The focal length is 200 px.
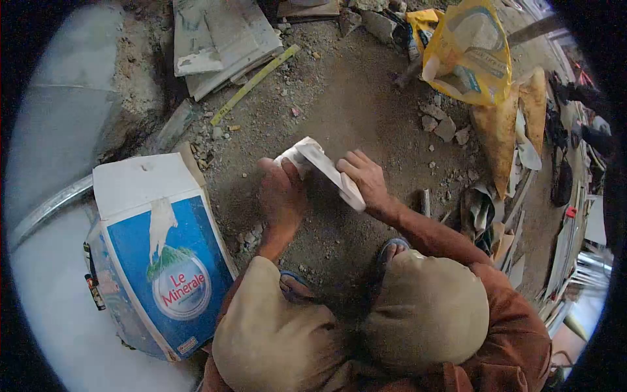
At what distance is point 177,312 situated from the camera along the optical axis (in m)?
0.277

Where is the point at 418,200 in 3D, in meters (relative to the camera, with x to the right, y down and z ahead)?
(0.265, -0.005, 0.455)

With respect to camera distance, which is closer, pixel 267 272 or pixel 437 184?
pixel 267 272

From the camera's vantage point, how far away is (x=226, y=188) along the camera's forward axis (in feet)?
1.592

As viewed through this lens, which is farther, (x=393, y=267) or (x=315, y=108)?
(x=315, y=108)

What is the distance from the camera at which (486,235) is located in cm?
41.0

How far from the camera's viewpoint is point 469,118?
1.284 feet

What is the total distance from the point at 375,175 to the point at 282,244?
0.209 m

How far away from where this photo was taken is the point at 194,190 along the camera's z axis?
0.411 meters

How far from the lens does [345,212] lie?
0.486 meters

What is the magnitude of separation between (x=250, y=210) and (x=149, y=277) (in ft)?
0.977

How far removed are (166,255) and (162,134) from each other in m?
0.337

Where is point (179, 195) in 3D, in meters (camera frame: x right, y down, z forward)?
(-0.288, -0.015, 0.367)

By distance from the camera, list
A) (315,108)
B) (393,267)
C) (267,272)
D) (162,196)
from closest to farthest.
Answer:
(393,267) < (267,272) < (162,196) < (315,108)

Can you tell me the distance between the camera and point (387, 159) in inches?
17.76

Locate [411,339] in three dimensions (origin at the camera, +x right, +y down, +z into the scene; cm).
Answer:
(10.3, 14.3, 15.5)

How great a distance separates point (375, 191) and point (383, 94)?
9.90 inches

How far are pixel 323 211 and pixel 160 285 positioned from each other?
399 millimetres

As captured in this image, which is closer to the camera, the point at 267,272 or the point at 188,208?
the point at 267,272

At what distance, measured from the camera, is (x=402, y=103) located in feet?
1.357

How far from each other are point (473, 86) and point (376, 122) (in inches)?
10.46

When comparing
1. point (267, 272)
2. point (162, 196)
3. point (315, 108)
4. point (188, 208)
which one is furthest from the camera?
point (315, 108)

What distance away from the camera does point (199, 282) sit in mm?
349
